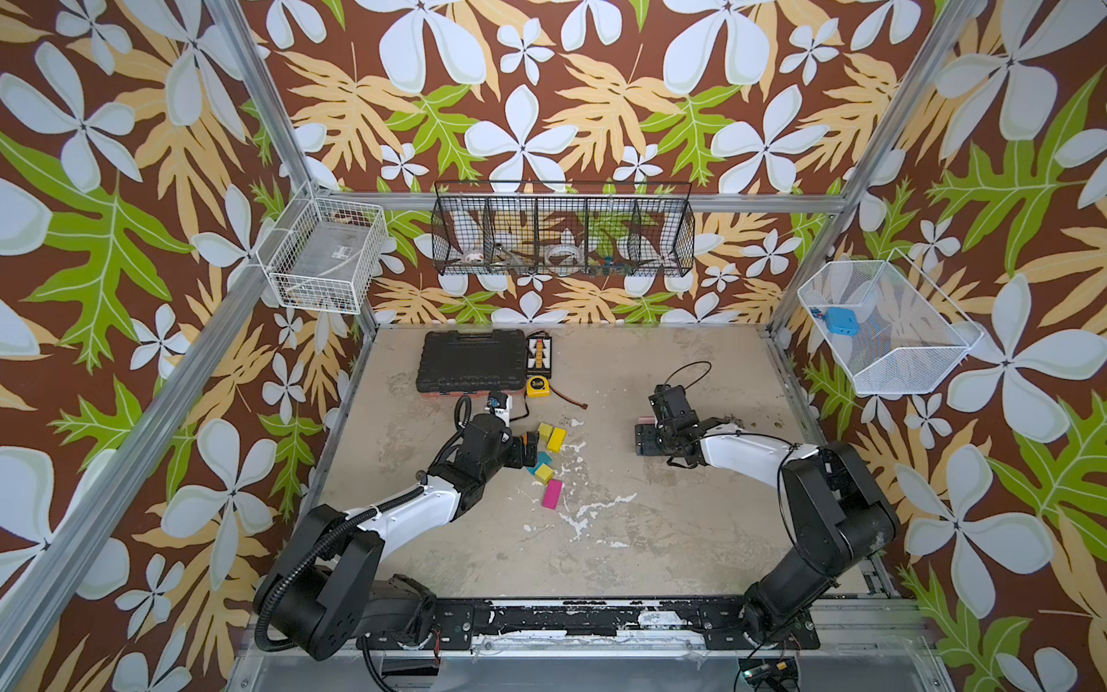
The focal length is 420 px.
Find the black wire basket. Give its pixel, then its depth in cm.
(507, 228), 100.7 cm
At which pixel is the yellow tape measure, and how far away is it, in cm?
(537, 386), 106.8 cm
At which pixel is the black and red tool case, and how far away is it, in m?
(452, 363), 1.097 m
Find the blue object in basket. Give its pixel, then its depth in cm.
(840, 321), 87.5 cm
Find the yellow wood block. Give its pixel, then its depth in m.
(554, 445), 0.976 m
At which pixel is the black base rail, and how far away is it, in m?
(707, 624), 0.755 m
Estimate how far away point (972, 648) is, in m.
0.67
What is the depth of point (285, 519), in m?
0.88
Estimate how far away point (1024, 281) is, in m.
0.59
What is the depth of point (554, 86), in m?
0.79
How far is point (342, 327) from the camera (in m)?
1.14
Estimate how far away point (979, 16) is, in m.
0.68
